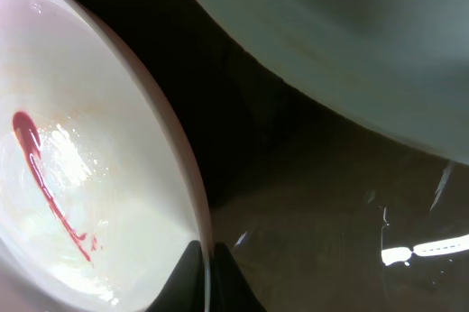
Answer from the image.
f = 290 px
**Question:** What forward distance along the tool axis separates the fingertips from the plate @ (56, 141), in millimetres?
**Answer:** 45 millimetres

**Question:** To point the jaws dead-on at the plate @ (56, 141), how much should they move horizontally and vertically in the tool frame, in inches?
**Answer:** left 2.6 inches and up 0.8 inches

